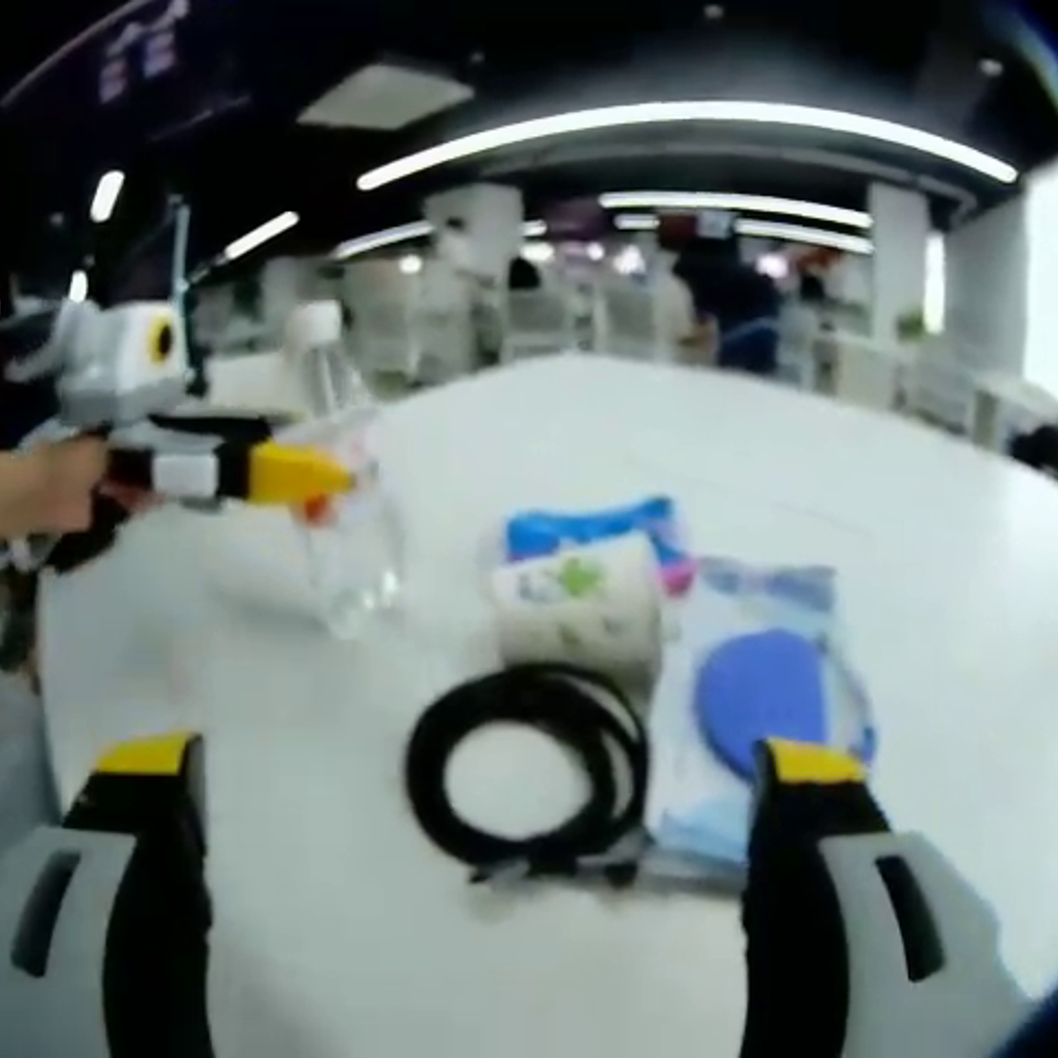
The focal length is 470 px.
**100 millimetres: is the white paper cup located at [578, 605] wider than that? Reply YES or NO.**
NO

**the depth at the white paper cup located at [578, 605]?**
216 millimetres

